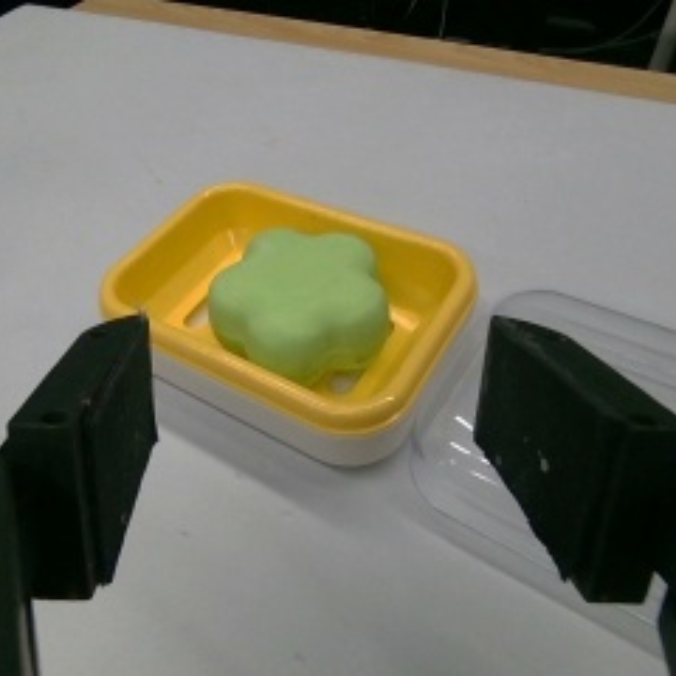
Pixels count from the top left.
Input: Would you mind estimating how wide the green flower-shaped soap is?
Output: 5.9 cm
